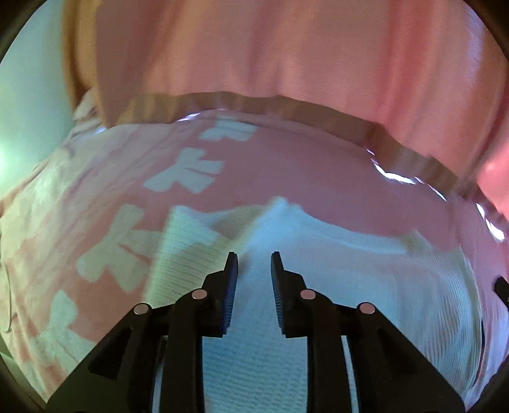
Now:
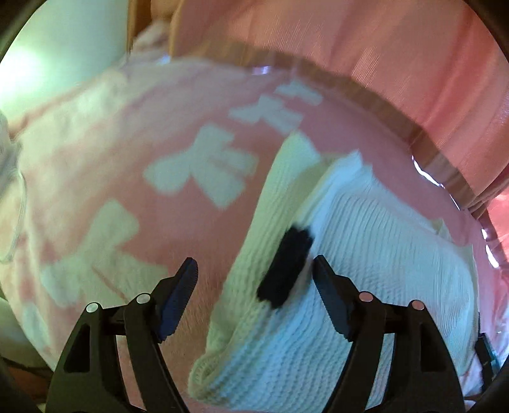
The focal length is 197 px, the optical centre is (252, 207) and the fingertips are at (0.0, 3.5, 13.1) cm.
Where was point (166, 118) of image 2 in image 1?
[94, 201]
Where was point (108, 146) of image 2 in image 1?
[54, 238]
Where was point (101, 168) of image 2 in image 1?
[51, 260]
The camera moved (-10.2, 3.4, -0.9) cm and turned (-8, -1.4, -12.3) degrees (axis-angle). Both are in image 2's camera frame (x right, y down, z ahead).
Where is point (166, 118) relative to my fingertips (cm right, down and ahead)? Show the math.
Same point in image 1: (94, 201)
Lens distortion: too large to triangulate
Estimated depth ≈ 22.9 cm
Right of the camera ≈ -11.7 cm
Down from the camera ≈ -12.1 cm
From the fingertips = (right, down, depth) - fingertips = (-11.7, -12.1, 22.9) - (0.0, 3.5, 13.1) = (-11.7, -15.6, 9.8) cm
Would closing now pinch that exact spot? no
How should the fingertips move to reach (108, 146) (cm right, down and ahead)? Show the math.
Same point in image 1: (54, 238)
Lens distortion: too large to triangulate
Estimated depth ≈ 17.7 cm
Right of the camera ≈ -16.9 cm
Down from the camera ≈ -7.1 cm
From the fingertips = (right, down, depth) - fingertips = (-16.9, -7.1, 17.7) - (0.0, 3.5, 13.1) = (-16.9, -10.6, 4.6) cm
Would closing now pinch that exact spot? no
